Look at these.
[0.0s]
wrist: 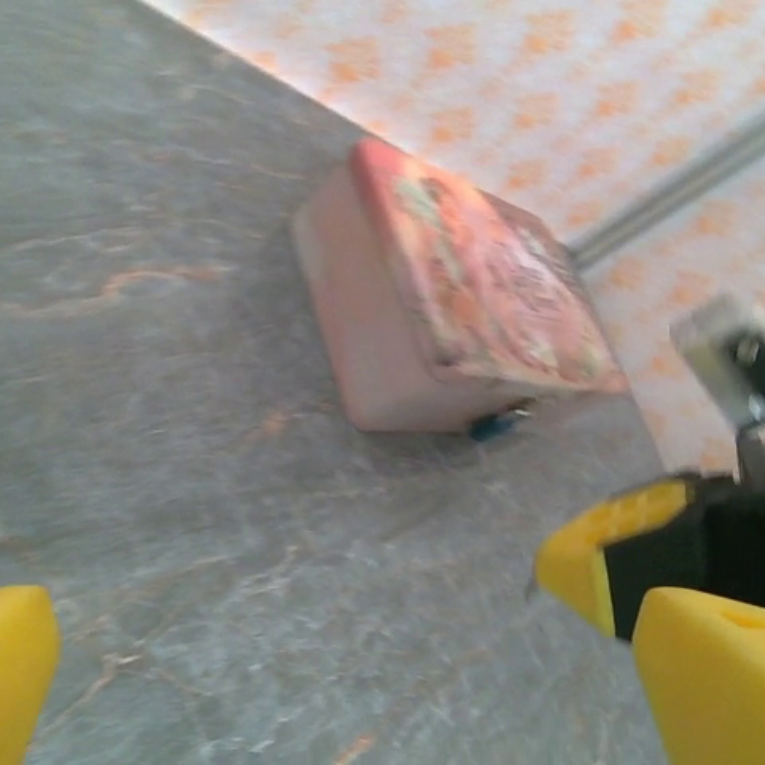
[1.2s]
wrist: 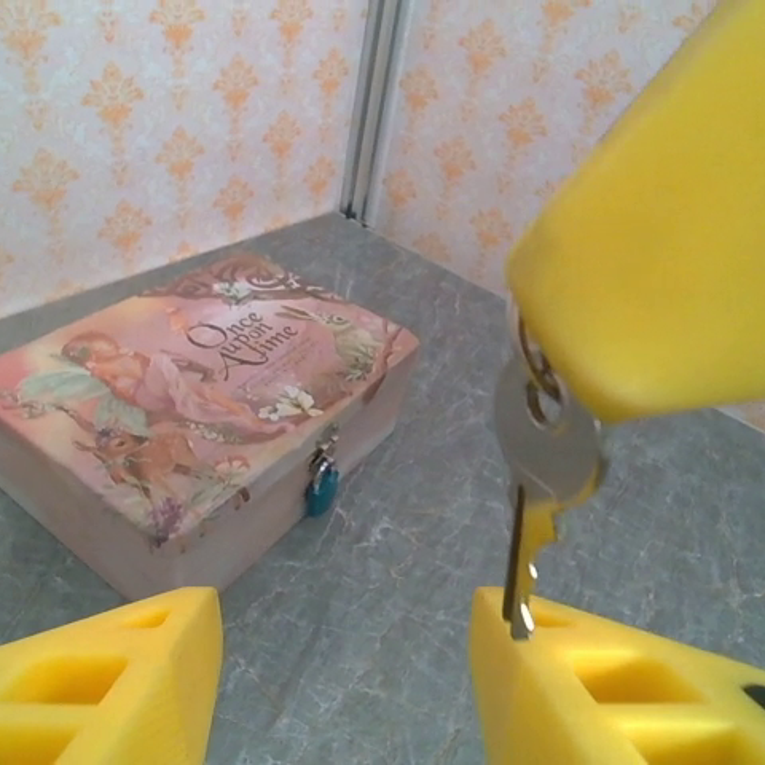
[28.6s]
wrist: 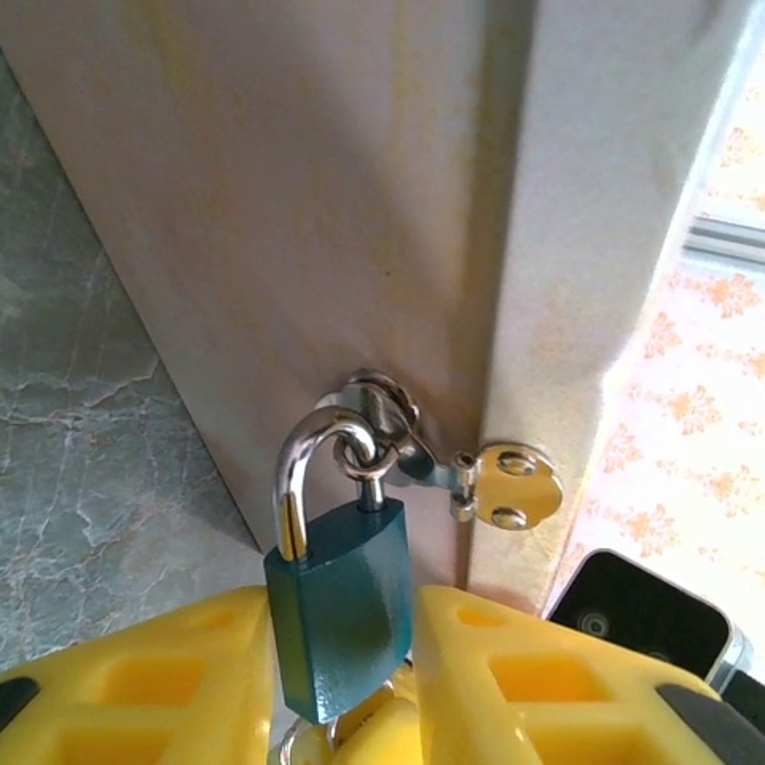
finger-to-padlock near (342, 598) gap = 1 centimeter
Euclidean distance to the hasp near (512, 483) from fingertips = 3 centimeters
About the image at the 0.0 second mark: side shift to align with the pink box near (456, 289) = 7 centimeters right
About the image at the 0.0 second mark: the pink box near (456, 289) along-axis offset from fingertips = 31 centimeters
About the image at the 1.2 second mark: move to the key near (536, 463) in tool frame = 2 centimeters right, 4 centimeters up, 2 centimeters back
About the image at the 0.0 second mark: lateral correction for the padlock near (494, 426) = Right
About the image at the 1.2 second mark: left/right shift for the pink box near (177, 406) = 10 centimeters left
